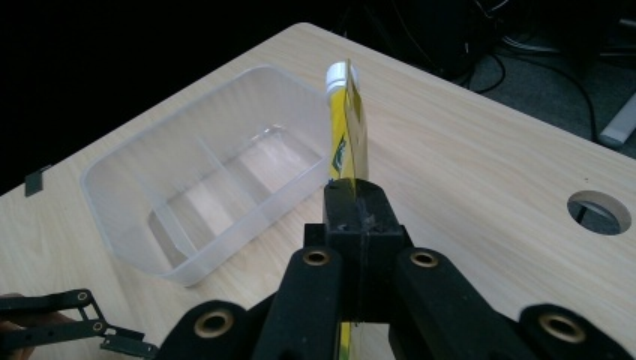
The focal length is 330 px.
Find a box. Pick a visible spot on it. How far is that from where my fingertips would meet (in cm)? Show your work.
Where the fingertips would meet: pixel (343, 199), depth ≈ 11.2 cm
Box: pixel (204, 179), depth ≈ 41.4 cm
Ahead = object depth − fingertip depth = 41.4 − 11.2 = 30.2 cm
Right of the fingertips ≈ -15.2 cm
Down from the fingertips ≈ -0.8 cm
Distance = √(ahead² + right² + down²) = √(30.2² + (-15.2)² + (-0.8)²) = 33.8 cm
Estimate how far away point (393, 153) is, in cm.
39.1
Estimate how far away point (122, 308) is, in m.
0.325
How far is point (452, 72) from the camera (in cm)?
142.1
